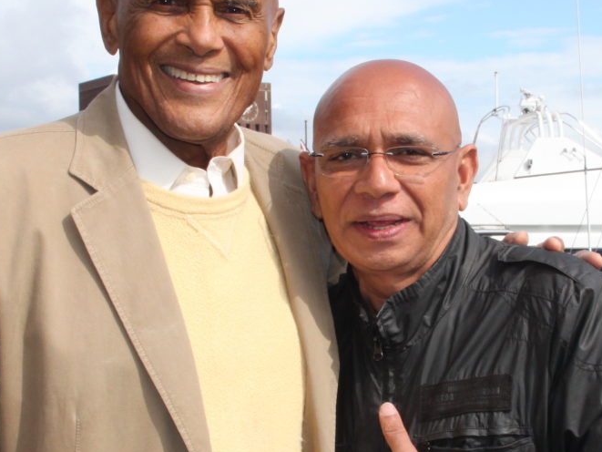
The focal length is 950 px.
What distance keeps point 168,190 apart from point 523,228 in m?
18.1

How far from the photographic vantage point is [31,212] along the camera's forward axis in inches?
65.6

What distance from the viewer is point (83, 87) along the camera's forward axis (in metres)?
5.32

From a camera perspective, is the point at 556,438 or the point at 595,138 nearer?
the point at 556,438

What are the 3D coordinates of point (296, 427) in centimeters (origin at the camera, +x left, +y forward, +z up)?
(1, 193, -41)

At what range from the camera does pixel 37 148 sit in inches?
70.6

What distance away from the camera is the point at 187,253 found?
1893mm

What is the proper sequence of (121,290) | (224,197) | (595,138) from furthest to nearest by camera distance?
(595,138) > (224,197) > (121,290)

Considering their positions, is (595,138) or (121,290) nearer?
(121,290)

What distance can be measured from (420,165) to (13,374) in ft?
3.00

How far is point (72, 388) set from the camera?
1.61m

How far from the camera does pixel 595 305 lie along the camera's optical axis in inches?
71.8

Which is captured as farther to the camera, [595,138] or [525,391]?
[595,138]

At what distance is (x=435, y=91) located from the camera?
2.04 metres

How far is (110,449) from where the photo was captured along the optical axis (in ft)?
5.36

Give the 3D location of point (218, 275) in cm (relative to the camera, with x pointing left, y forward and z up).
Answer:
(16, 191, -10)

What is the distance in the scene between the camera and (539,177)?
20580mm

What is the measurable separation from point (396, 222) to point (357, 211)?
0.09 m

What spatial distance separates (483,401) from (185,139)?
0.80m

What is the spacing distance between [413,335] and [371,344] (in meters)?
0.11

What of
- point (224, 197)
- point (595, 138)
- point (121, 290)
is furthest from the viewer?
point (595, 138)

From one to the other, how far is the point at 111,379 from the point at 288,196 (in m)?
0.71

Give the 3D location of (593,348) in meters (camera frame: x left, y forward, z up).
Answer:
(-0.56, 1.78, -0.24)
